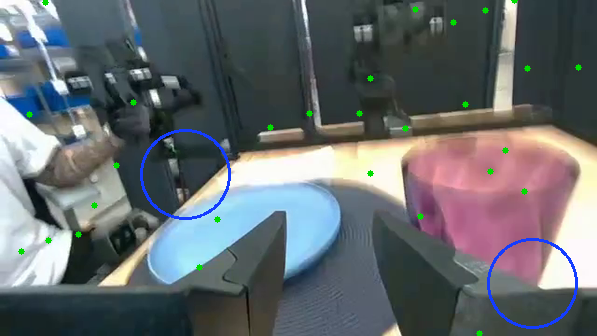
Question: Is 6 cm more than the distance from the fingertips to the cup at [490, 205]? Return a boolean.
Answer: false

